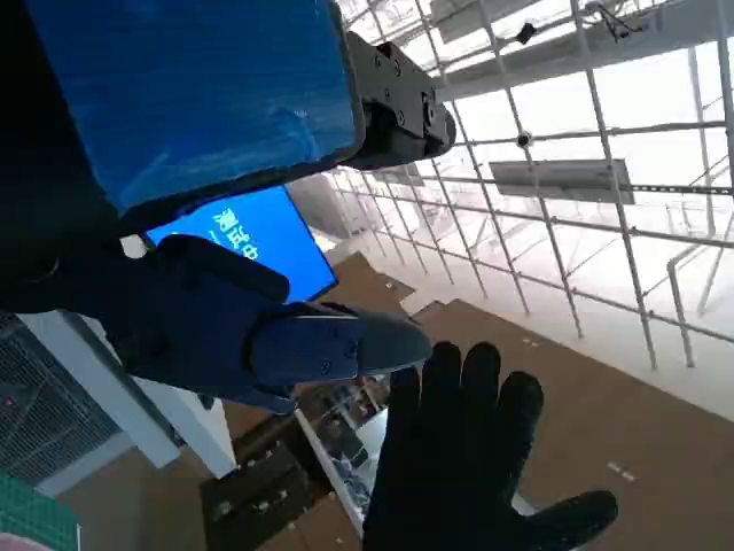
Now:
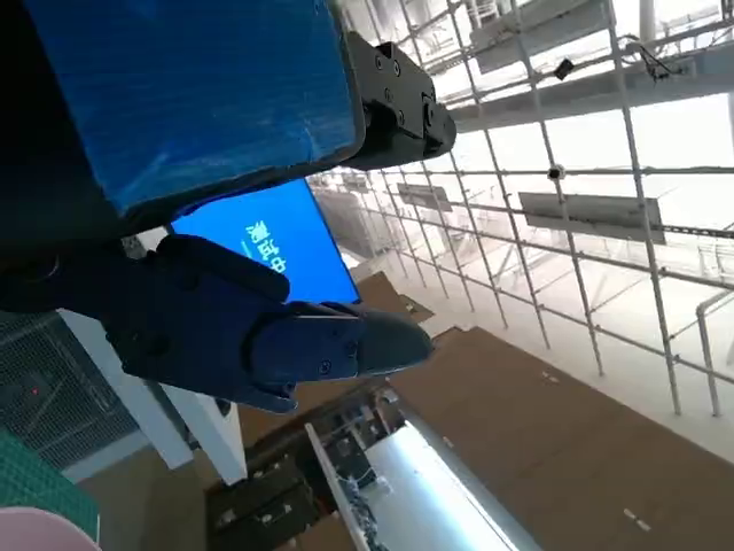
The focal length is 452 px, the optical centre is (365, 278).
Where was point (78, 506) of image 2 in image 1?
[55, 519]
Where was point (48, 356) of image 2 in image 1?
[17, 365]
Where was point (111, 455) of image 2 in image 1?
[95, 460]
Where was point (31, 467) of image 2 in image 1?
out of view
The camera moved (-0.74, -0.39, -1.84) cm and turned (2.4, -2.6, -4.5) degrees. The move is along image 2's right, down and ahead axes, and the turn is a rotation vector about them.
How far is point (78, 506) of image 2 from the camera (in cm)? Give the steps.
Match in image 1: (55, 519)
Lens distortion: small
Corrected for the turn = (55, 519) rotated by (-2.4, 2.6, 4.5) degrees = (60, 512)
Shift in x = 60 - 78 = -18 px
Pixels from centre = 60 - 365 = -305 px
Depth = (focal length · move right - pixels from centre · move ahead) / shift = (452 · (-0.74) - (-305) · (-1.84)) / (-18) = (-334.48 - 561.2) / (-18) = -895.68 / (-18) = 49.8 cm
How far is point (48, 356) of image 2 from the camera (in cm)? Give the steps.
Match in image 1: (17, 365)
Lens distortion: small
Corrected for the turn = (17, 365) rotated by (-2.4, 2.6, 4.5) degrees = (40, 355)
Shift in x = 40 - 48 = -8 px, too small to triangulate
Depth ≈ 116.6 cm
